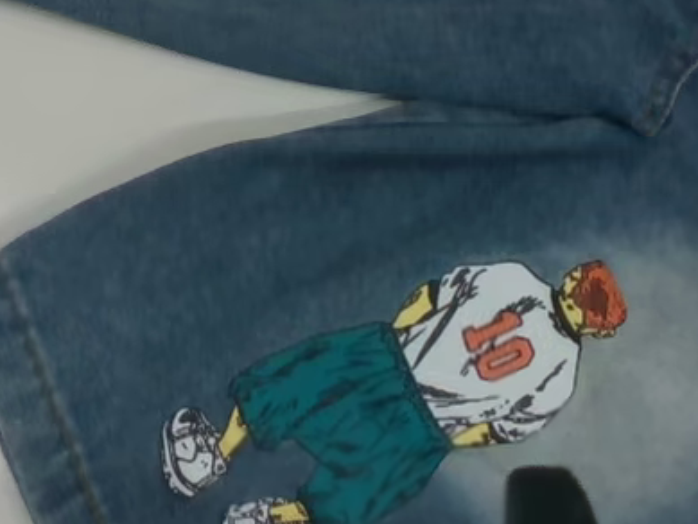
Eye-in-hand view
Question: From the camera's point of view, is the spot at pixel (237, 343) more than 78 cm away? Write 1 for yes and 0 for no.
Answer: 0

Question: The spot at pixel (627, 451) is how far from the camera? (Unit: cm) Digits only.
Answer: 33.1

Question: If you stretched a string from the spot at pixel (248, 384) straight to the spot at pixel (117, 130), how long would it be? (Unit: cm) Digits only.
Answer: 8.6

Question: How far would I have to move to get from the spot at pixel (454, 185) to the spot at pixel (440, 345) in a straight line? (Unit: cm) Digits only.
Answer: 5.1

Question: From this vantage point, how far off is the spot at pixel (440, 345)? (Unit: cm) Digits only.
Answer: 33.0

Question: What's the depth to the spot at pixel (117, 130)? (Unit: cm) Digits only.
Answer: 33.1

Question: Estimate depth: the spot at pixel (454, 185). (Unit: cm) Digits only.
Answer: 34.3

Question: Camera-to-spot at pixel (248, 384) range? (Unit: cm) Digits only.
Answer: 31.6

